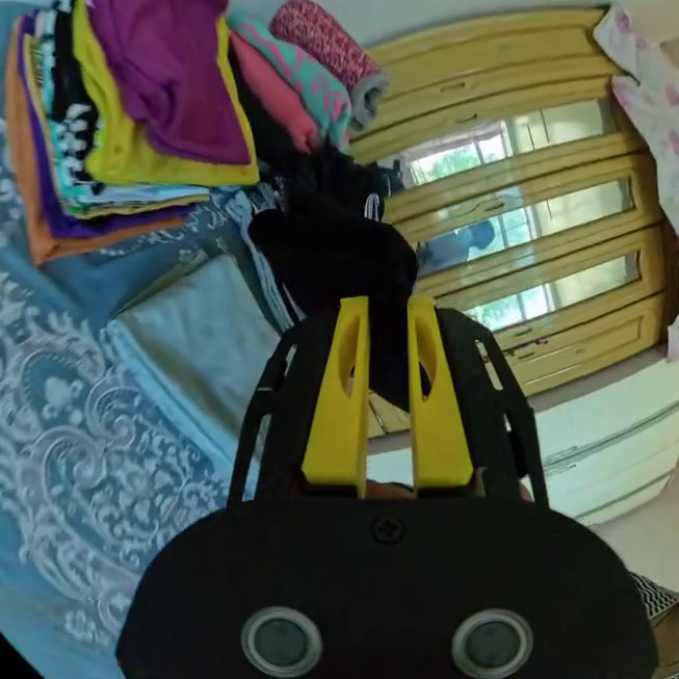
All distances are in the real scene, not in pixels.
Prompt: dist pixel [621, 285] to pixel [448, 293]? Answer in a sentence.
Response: The direct distance between pixel [621, 285] and pixel [448, 293] works out to 184 centimetres.

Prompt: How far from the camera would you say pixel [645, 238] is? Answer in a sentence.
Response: The camera is separated from pixel [645, 238] by 163 centimetres.

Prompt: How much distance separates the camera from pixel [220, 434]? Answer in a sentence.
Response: The distance from the camera to pixel [220, 434] is 73 centimetres.

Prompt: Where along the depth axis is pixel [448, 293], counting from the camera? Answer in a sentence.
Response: The estimated depth of pixel [448, 293] from the camera is 229 centimetres.

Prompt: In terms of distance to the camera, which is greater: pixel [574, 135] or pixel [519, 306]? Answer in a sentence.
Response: Between pixel [519, 306] and pixel [574, 135], the one that lies farther from the camera is pixel [519, 306].

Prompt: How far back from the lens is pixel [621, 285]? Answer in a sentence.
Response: Relative to the camera, pixel [621, 285] sits at a depth of 195 centimetres.

